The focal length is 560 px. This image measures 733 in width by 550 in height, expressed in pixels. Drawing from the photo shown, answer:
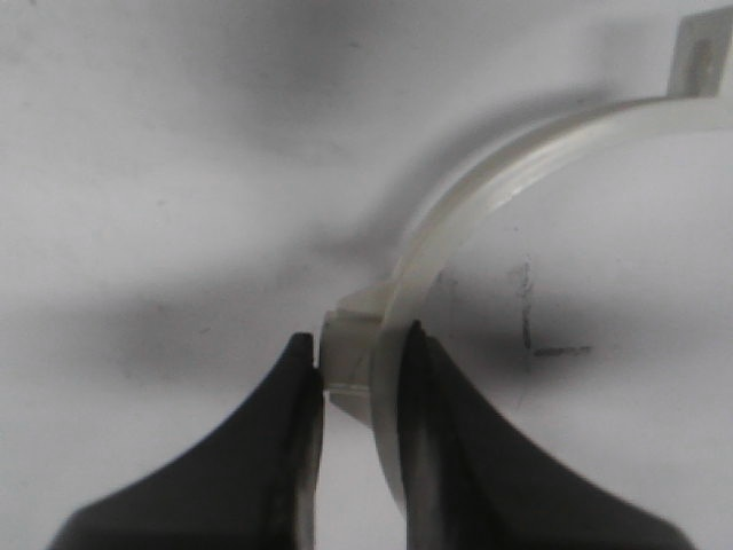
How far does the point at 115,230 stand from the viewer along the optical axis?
0.140m

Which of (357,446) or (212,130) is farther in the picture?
(357,446)

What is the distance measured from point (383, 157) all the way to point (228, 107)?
0.130 feet

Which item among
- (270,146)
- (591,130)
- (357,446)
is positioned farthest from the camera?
(357,446)

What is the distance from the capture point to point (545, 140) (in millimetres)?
120

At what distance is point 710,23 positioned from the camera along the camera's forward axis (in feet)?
0.385

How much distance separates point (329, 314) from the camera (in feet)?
0.429

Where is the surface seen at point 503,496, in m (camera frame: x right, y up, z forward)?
(0.016, -0.029, 0.066)

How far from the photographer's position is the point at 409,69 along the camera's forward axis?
0.452ft

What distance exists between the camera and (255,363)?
154mm

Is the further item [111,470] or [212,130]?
[111,470]

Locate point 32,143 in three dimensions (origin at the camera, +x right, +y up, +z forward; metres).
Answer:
(-0.078, 0.025, 0.132)

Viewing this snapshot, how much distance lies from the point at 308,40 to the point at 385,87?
21 mm

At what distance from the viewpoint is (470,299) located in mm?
157

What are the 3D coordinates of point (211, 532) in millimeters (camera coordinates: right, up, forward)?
(-15, -28, 55)

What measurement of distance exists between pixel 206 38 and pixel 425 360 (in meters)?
0.088

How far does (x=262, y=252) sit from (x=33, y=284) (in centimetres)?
5.7

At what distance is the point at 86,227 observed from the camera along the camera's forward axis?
0.139 meters

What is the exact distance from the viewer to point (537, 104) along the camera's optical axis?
0.144 meters

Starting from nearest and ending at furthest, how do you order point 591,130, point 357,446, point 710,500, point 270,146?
point 591,130 < point 270,146 < point 357,446 < point 710,500

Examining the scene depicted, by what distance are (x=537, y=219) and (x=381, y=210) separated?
0.141 feet

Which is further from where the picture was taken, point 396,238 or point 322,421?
point 396,238
